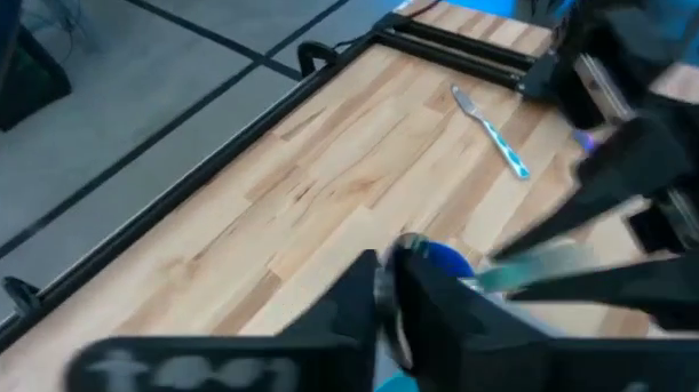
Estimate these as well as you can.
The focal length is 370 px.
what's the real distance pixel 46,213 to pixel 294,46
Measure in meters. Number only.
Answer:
1.64
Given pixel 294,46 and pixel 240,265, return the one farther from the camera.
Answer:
pixel 294,46
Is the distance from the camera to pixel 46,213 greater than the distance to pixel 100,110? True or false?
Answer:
False.
